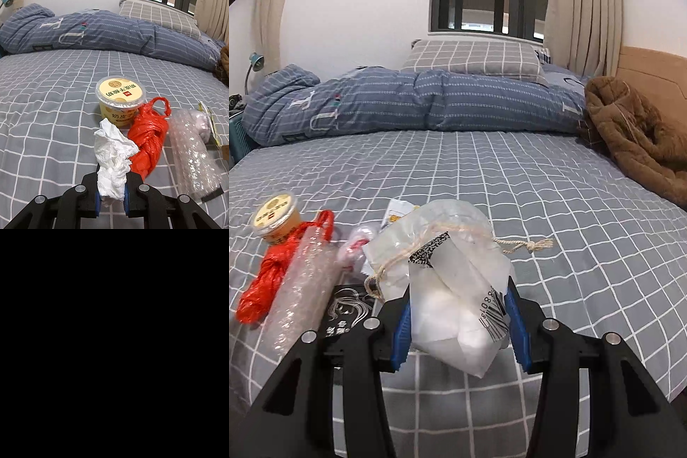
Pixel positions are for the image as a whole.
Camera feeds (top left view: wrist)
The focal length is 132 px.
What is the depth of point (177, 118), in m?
0.193
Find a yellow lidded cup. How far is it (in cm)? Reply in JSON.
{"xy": [120, 99], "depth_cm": 19.5}
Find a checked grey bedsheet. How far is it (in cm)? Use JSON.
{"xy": [27, 120], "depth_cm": 22.5}
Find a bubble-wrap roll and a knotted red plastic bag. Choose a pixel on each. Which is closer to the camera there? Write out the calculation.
Bubble-wrap roll: pixel (193, 155), depth ≈ 15.3 cm
Knotted red plastic bag: pixel (147, 136), depth ≈ 17.8 cm
Compare the depths: 15.3 < 17.8
Answer: bubble-wrap roll
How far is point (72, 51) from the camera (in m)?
0.610
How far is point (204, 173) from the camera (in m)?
0.135
